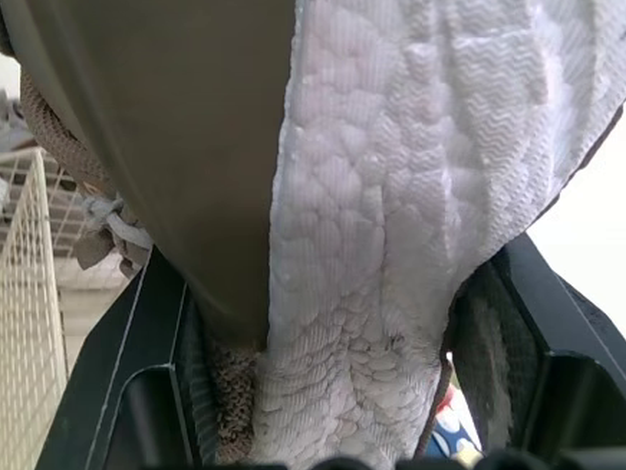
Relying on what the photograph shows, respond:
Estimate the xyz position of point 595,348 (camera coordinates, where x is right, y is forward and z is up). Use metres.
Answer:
(0.031, 0.065, -0.013)

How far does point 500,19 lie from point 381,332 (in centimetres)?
4.4

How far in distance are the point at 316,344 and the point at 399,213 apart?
0.078 ft

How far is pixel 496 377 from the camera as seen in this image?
0.242 ft

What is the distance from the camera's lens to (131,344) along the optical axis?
66mm

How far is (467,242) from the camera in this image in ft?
0.223

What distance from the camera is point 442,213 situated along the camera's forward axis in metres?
0.064

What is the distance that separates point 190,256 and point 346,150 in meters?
0.024

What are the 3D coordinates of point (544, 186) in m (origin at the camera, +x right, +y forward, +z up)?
(0.027, 0.066, 0.006)

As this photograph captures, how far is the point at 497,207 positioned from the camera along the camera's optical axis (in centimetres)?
6.5

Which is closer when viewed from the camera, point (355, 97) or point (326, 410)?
point (355, 97)

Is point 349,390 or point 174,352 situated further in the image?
point 349,390

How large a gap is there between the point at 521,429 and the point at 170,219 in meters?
0.049

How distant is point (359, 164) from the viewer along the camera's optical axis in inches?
2.35

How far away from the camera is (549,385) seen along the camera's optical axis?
0.215 ft

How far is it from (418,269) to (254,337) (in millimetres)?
24

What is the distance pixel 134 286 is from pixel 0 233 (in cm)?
37.6

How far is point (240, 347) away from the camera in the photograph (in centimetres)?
7.8

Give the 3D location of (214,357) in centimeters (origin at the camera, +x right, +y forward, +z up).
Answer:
(-1.4, 8.1, -1.7)

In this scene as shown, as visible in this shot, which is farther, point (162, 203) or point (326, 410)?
point (326, 410)

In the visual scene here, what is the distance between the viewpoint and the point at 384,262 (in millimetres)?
69
